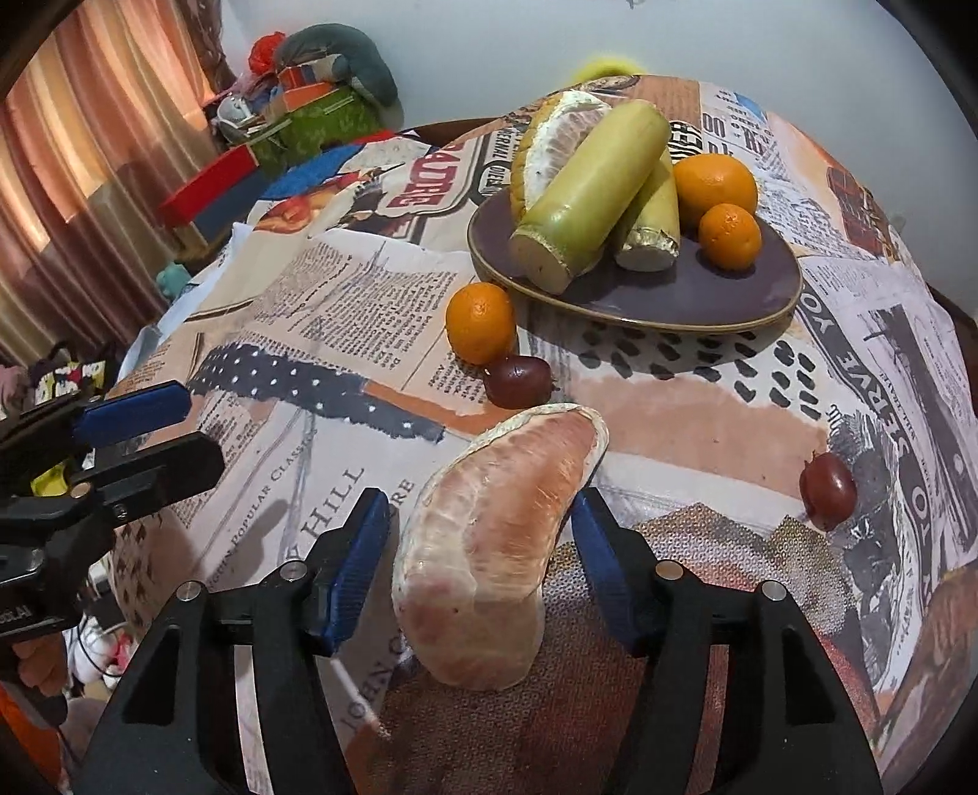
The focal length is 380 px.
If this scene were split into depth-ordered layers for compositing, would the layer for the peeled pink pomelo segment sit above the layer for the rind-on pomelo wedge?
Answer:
yes
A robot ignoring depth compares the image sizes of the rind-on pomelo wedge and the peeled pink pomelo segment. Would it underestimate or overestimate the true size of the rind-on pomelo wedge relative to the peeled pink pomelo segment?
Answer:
underestimate
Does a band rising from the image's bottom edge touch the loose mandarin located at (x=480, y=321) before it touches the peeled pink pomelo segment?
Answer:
no
